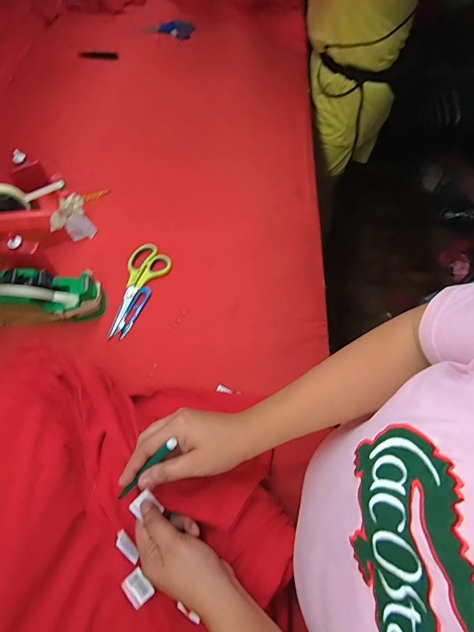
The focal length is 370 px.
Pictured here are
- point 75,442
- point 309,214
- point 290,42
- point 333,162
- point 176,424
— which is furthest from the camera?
point 333,162

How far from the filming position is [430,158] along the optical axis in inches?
68.76

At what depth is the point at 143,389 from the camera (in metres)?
0.570

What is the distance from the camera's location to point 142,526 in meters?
0.425

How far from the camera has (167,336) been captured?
62.7 cm

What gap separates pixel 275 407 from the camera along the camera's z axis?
0.400m

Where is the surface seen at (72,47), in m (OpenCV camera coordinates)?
(-0.421, -0.685, 0.932)

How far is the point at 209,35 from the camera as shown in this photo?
1.021 meters

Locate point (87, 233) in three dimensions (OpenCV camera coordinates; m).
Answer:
(-0.281, -0.155, 0.688)

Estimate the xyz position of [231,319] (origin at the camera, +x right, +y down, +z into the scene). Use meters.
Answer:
(-0.009, 0.006, 0.643)

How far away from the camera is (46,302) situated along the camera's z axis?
568 mm

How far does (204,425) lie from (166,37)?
1.085 m

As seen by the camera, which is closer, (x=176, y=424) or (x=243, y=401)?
(x=176, y=424)

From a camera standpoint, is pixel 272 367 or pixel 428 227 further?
pixel 428 227

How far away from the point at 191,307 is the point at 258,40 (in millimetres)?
854

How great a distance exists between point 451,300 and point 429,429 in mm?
155

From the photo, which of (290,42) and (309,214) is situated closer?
(309,214)

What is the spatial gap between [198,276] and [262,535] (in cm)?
42.5

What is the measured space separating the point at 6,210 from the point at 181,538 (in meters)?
0.579

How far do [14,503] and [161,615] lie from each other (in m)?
0.222

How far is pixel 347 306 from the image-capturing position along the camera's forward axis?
5.460 ft

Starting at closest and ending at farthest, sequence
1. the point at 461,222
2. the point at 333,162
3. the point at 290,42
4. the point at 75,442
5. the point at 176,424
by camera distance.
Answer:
1. the point at 176,424
2. the point at 75,442
3. the point at 290,42
4. the point at 333,162
5. the point at 461,222

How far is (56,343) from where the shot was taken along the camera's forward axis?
0.577 meters
